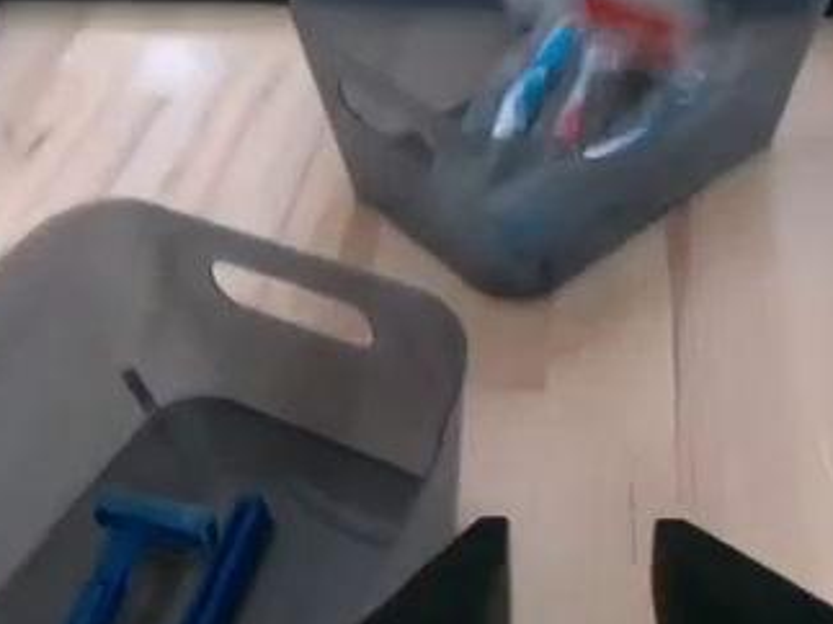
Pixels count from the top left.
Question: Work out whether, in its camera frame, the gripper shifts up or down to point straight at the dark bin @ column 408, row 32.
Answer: Up

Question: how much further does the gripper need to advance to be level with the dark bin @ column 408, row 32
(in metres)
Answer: 0.310 m

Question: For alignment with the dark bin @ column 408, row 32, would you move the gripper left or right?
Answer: Left

